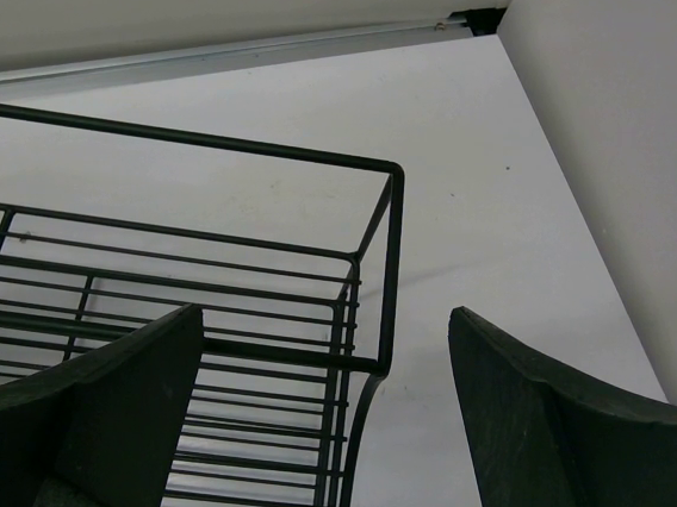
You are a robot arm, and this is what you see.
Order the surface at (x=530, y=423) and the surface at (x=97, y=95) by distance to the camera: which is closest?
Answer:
The surface at (x=530, y=423)
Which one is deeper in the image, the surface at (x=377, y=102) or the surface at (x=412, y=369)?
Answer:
The surface at (x=377, y=102)
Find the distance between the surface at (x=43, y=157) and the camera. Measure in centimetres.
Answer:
Approx. 43.5 centimetres
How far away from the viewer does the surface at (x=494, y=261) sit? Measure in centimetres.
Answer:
Approx. 44.9 centimetres
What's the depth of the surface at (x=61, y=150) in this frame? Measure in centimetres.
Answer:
Approx. 43.9 centimetres
